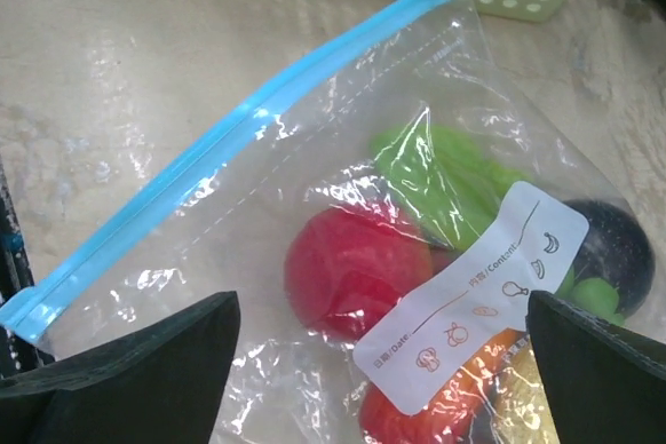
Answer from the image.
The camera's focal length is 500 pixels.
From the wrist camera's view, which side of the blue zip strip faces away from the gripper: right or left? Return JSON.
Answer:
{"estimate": "left"}
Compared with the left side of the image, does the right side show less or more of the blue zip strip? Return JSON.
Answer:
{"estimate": "less"}
